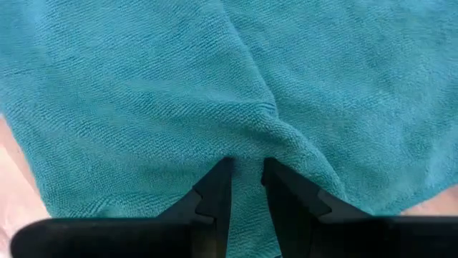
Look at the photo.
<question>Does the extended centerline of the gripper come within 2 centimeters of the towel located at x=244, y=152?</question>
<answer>Yep.</answer>
